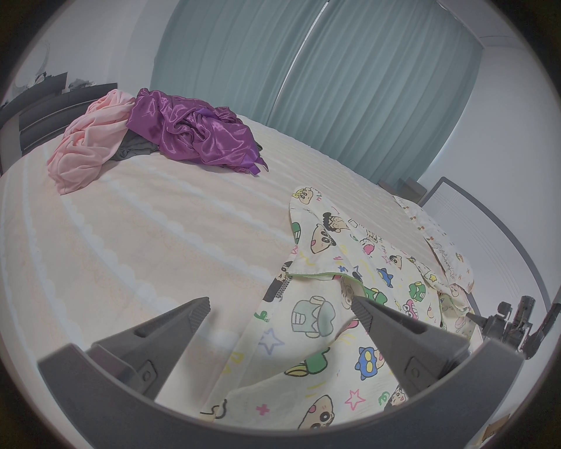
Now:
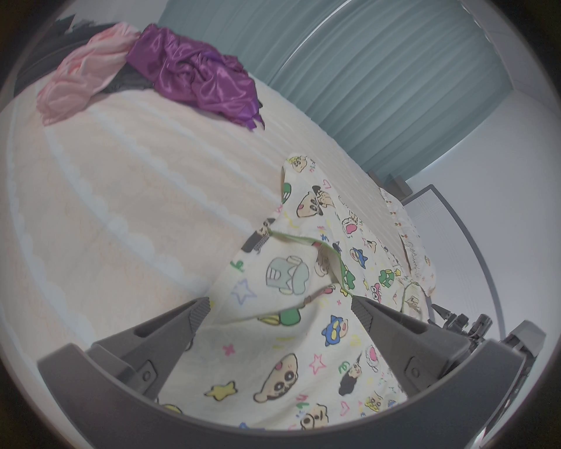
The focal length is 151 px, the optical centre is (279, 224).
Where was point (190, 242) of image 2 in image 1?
[214, 300]
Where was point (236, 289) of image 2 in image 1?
[263, 339]
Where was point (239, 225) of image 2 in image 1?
[258, 275]
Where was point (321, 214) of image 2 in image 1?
[334, 244]
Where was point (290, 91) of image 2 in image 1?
[286, 123]
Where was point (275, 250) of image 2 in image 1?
[297, 293]
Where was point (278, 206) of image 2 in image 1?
[294, 247]
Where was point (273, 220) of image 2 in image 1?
[291, 263]
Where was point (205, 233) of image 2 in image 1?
[227, 289]
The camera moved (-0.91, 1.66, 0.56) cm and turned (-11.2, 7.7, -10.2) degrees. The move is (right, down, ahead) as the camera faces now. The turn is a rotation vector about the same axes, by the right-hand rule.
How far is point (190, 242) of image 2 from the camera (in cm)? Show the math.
Match in image 1: (214, 300)
Lens distortion: too large to triangulate
Estimated depth ≈ 11.8 cm
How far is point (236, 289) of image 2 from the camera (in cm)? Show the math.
Match in image 1: (263, 339)
Lens distortion: too large to triangulate
Estimated depth ≈ 12.1 cm
